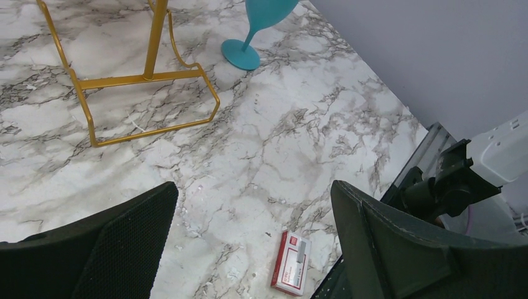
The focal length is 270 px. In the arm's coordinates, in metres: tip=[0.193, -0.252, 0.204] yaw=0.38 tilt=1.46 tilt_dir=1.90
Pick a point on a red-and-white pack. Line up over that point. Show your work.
Red-and-white pack: pixel (288, 280)
Where the gripper would land: (184, 256)
Error right in the image ≈ 0.121 m
Error up in the image ≈ -0.020 m
Image right, in the arm's axes = (cos(yaw), sin(yaw)) = (cos(0.38), sin(0.38)) = (0.929, 0.371)
Image up, in the arm's axes = (-sin(yaw), cos(yaw)) = (-0.371, 0.929)
Move = error right · image right + error up · image up = 0.121 · (0.929, 0.371) + (-0.020) · (-0.371, 0.929) = (0.120, 0.026) m
Target = tip + move = (0.193, -0.252) + (0.120, 0.026) = (0.313, -0.226) m
Length of the move = √(0.120² + 0.026²) = 0.123 m
Lined up before moving (within 0.02 m)? 0.123 ≥ 0.02, so no
